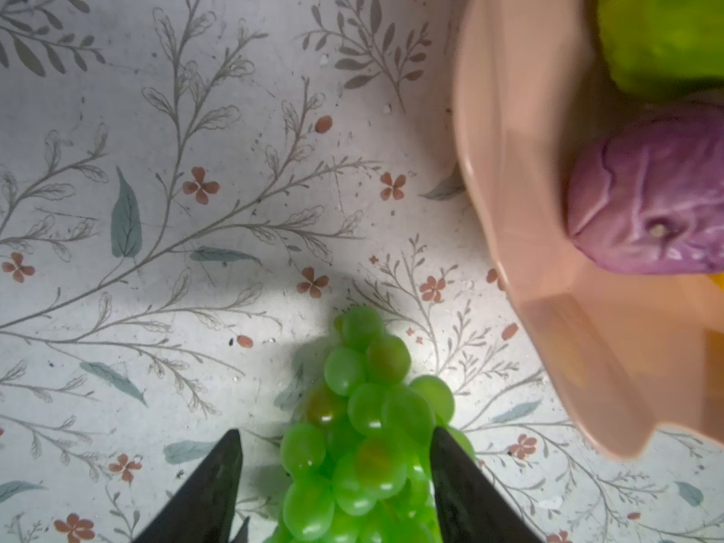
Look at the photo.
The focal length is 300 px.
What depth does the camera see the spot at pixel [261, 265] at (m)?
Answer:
It's about 0.136 m away.
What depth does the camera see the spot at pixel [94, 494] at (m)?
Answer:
It's about 0.146 m away.
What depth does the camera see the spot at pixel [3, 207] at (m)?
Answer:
It's about 0.114 m away.
